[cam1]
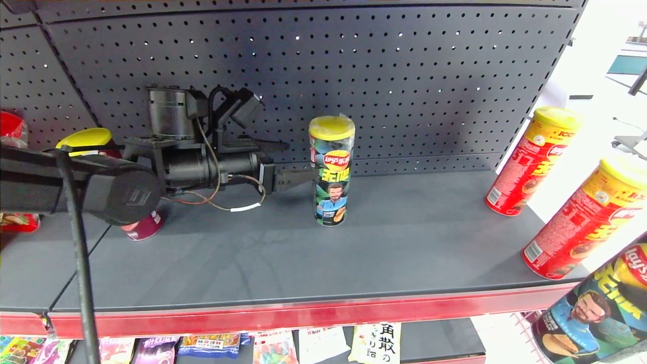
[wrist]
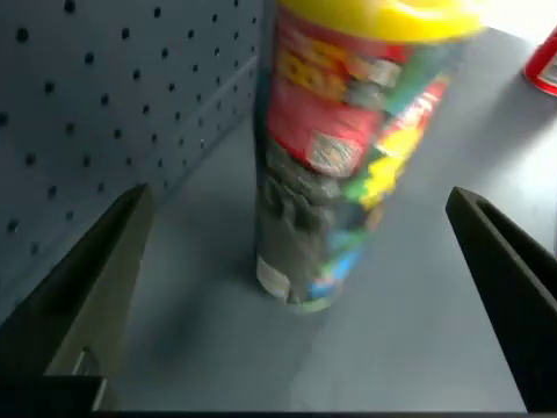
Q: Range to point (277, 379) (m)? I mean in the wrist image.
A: I'd say 0.227 metres.
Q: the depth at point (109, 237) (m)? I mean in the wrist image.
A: I'd estimate 0.100 metres.
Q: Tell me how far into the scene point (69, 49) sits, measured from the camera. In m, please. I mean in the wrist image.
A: Somewhere near 0.177 metres.
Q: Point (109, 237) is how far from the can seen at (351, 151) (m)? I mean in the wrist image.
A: About 0.084 metres apart.
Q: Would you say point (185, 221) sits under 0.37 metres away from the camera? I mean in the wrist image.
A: Yes.
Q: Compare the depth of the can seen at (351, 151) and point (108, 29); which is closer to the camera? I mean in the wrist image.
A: The can seen at (351, 151).
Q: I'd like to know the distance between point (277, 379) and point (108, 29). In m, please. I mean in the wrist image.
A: About 0.214 metres apart.
